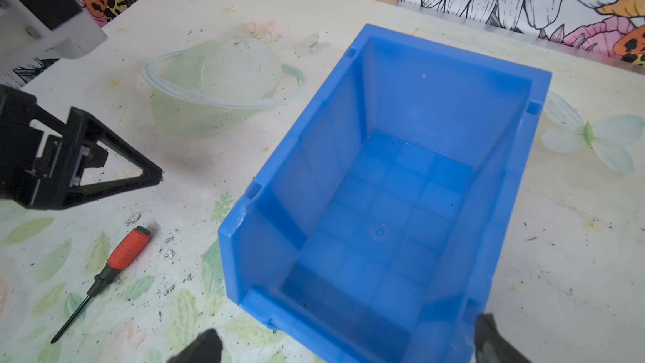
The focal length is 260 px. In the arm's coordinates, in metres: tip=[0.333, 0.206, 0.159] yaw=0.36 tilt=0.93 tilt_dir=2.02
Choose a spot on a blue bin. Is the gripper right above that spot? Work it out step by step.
Blue bin: at (363, 228)
Spot straight below the gripper: (364, 335)
Gap right in the picture ≈ 0.003 m
Gap up in the picture ≈ 0.091 m
Picture right, in the arm's axes = (cos(yaw), sin(yaw)) = (cos(0.36), sin(0.36)) = (0.936, 0.352)
Picture up, in the arm's axes = (-sin(yaw), cos(yaw)) = (-0.352, 0.936)
Move = gap right × picture right + gap up × picture up = 0.003 × (0.936, 0.352) + 0.091 × (-0.352, 0.936) = (-0.029, 0.086) m
Target = tip + move = (0.333, 0.206) + (-0.029, 0.086) = (0.304, 0.292) m
Length of the move = √((-0.029)² + 0.086²) = 0.091 m
Lined up (within 0.02 m)? 0.091 ≥ 0.02, so no
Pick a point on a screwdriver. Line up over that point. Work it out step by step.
Screwdriver: at (132, 243)
Spot straight below the gripper: (364, 335)
Gap right in the picture ≈ -0.240 m
Gap up in the picture ≈ 0.082 m
Picture right, in the arm's axes = (cos(yaw), sin(yaw)) = (cos(0.36), sin(0.36)) = (0.936, 0.352)
Picture up, in the arm's axes = (-sin(yaw), cos(yaw)) = (-0.352, 0.936)
Move = gap right × picture right + gap up × picture up = -0.240 × (0.936, 0.352) + 0.082 × (-0.352, 0.936) = (-0.254, -0.008) m
Target = tip + move = (0.333, 0.206) + (-0.254, -0.008) = (0.079, 0.198) m
Length of the move = √((-0.254)² + (-0.008)²) = 0.254 m
Lined up before the move (within 0.02 m)? 0.254 ≥ 0.02, so no
